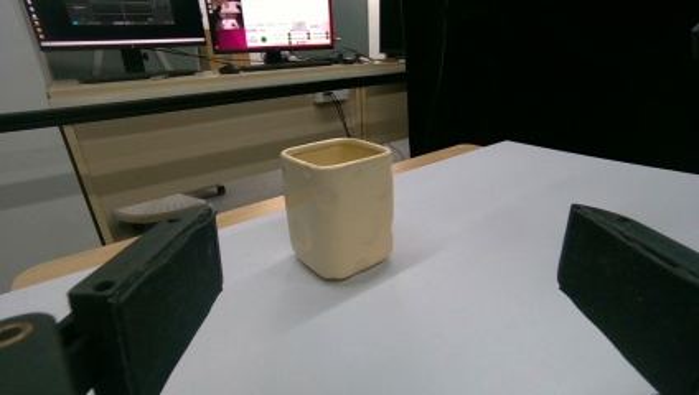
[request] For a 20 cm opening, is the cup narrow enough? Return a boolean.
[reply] true
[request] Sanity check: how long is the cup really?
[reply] 13.7 cm
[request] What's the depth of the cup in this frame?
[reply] 28.3 cm
